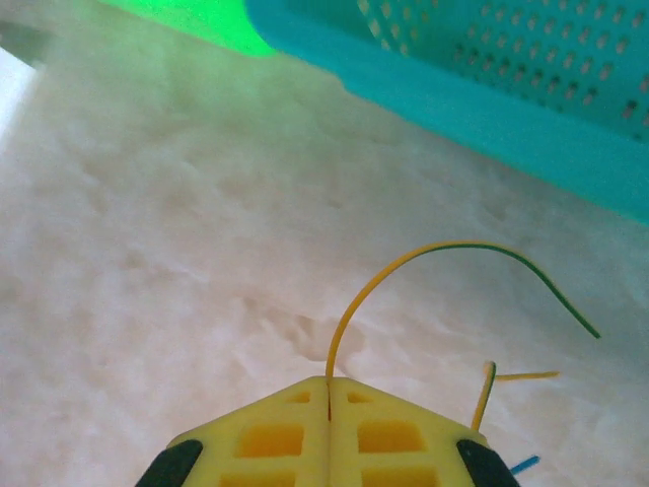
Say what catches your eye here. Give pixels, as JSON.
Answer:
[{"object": "yellow wire", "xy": [406, 259]}]

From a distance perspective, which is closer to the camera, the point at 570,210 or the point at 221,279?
the point at 570,210

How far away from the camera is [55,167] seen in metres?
0.31

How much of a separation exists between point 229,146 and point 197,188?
0.04 meters

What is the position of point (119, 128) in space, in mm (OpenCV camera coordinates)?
(-156, -91, 301)

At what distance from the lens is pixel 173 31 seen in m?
0.30

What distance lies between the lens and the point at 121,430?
0.24m

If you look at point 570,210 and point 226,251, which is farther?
point 226,251

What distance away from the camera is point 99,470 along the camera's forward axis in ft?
0.79

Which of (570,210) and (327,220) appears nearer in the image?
(570,210)

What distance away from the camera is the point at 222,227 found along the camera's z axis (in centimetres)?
25.1

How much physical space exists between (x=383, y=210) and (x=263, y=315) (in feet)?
0.30

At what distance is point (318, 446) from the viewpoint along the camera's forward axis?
2.45 inches

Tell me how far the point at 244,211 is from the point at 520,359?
0.17m

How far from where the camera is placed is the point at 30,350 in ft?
0.92

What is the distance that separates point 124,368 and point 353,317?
0.502 feet

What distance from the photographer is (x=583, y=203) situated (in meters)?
0.19

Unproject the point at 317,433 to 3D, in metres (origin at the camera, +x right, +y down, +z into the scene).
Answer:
(-0.001, 0.031, 0.066)
